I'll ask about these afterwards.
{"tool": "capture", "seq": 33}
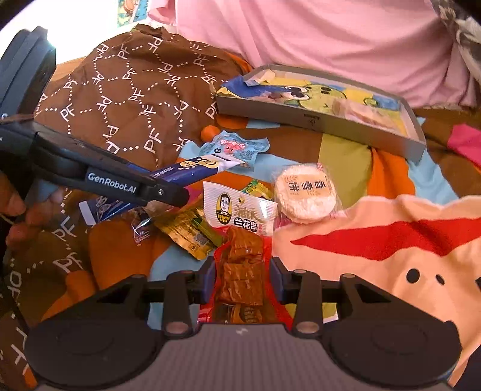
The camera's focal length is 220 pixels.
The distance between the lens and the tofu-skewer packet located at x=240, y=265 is 128 millimetres.
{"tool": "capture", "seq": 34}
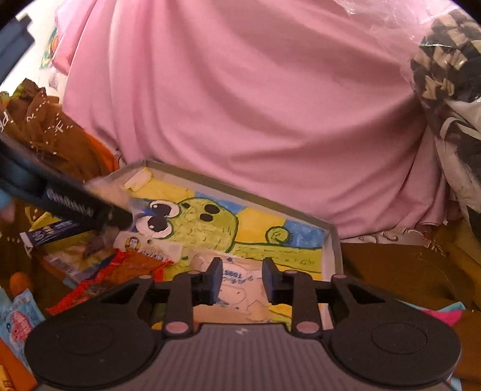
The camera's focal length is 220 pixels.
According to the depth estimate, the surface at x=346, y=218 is 347 millimetres from the camera.
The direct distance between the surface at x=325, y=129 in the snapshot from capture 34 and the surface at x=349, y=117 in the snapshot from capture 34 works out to 53 millimetres.
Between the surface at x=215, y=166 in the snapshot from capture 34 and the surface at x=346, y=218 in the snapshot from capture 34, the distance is 235 millimetres.
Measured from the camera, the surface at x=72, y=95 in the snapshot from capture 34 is 331 millimetres away.
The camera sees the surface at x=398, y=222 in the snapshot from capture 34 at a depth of 335 millimetres.
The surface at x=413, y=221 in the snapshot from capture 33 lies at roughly 211 millimetres from the camera.
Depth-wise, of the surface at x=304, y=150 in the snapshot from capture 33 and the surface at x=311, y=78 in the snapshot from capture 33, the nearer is the surface at x=304, y=150 in the snapshot from capture 33.
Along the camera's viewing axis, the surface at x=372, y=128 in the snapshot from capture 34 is 320 millimetres out.
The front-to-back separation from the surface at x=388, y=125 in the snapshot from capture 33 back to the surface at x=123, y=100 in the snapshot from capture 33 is 70 millimetres.
